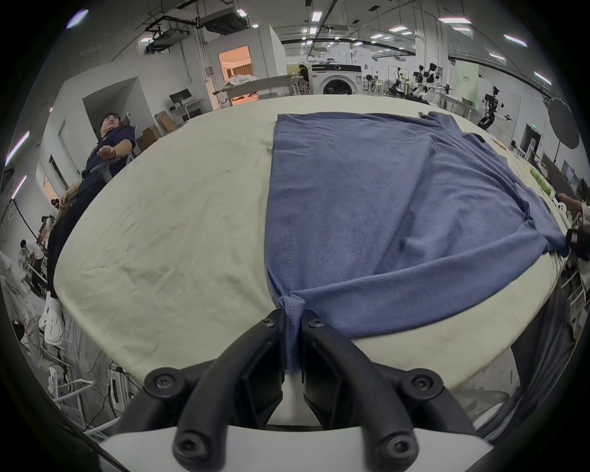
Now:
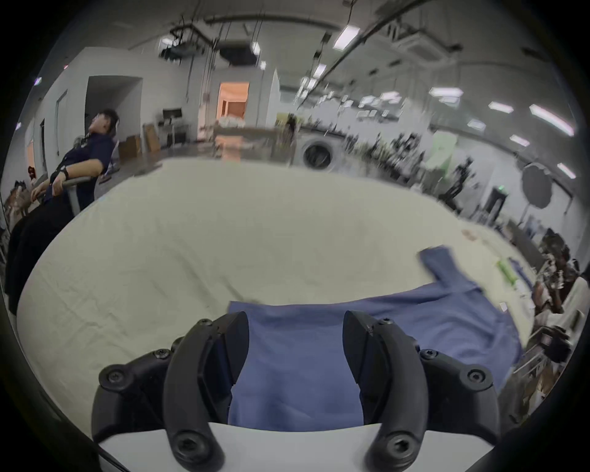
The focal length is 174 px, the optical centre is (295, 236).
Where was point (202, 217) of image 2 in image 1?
[235, 123]
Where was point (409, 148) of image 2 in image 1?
[432, 78]
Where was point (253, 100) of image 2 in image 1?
[257, 58]
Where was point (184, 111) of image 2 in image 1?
[191, 90]
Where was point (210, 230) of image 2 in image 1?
[244, 125]
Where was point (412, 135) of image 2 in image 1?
[432, 65]
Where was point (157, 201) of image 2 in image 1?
[192, 131]
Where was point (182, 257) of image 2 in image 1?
[221, 139]
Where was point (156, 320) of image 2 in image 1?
[199, 169]
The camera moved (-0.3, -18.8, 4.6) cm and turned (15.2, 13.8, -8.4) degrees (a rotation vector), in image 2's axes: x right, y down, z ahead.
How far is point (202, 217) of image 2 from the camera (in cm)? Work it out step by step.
In image 1: (235, 123)
Lens distortion: too large to triangulate
Depth by eye ~ 38.0 cm
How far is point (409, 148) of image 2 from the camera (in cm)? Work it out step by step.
In image 1: (432, 78)
Lens distortion: too large to triangulate
Depth by eye ~ 387.1 cm
